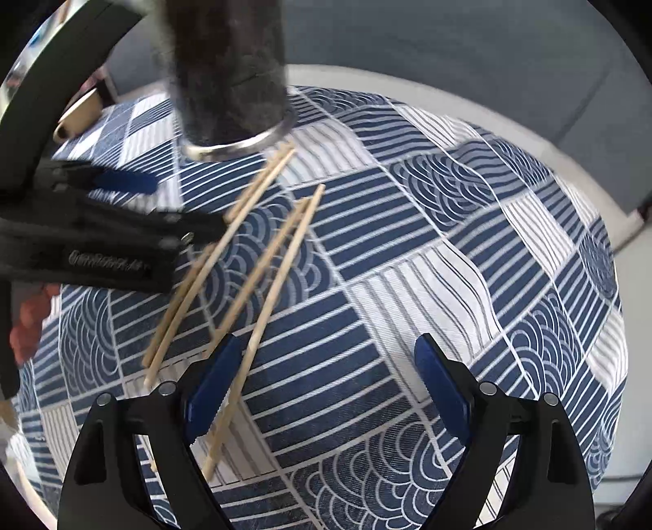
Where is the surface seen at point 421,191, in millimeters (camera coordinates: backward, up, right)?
(-165, 57, 68)

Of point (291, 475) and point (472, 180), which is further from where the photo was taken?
point (472, 180)

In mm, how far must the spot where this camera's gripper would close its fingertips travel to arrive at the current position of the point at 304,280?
34

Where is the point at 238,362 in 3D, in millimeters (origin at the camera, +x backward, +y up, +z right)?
(-104, -41, -40)

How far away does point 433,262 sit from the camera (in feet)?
0.457

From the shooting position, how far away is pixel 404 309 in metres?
0.127

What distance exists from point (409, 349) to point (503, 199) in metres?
0.155

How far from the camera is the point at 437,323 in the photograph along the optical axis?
0.404 feet

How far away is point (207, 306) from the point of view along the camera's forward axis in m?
0.126

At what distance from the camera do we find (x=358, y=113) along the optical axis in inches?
8.13

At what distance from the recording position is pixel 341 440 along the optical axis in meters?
0.098

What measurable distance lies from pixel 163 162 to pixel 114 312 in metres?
0.144

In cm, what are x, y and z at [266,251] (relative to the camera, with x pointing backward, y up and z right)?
(-14.1, 1.1, -3.4)

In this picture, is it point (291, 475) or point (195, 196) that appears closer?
point (291, 475)

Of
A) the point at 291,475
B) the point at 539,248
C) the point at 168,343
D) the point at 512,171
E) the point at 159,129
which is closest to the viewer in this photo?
the point at 291,475

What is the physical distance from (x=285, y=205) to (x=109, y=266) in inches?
4.37

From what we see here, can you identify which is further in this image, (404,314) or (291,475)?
(404,314)

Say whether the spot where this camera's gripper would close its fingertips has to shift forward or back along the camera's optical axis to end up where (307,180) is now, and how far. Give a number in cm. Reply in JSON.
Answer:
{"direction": "forward", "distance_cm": 3.6}

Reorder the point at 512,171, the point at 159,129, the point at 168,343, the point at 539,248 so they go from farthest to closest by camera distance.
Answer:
1. the point at 159,129
2. the point at 512,171
3. the point at 539,248
4. the point at 168,343

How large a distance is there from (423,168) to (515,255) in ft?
0.320

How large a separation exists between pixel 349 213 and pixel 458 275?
3.05 inches

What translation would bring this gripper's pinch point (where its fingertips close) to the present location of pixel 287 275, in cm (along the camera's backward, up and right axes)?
(-0.6, 3.4, -2.1)

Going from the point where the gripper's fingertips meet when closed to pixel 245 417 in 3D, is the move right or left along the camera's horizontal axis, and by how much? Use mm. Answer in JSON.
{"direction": "left", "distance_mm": 39}

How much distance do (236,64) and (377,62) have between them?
0.218 m

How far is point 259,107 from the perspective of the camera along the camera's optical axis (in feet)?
0.514

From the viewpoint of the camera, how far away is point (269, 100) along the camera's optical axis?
6.24 inches

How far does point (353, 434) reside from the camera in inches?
3.91
